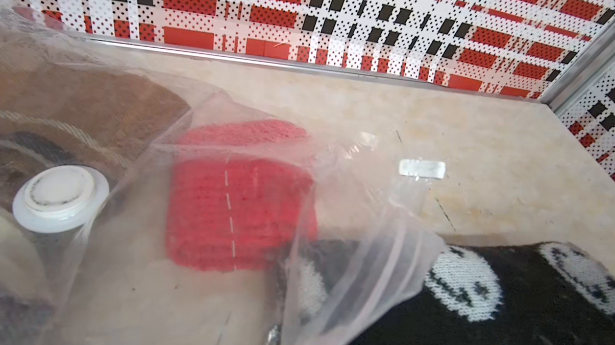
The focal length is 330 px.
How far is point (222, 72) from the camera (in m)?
0.425
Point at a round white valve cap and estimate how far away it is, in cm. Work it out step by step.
Pixel: (59, 199)
Opposite edges: (51, 168), (70, 229)
Span in the image = sqrt((70 - 51)^2 + (229 - 168)^2) = 64 px
Actual span: about 4.1 cm
Distance from the camera = focal length * actual span / span in the image = 330 * 4.1 / 64 = 21.1 cm
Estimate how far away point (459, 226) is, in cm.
36.4
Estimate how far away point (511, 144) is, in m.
0.498
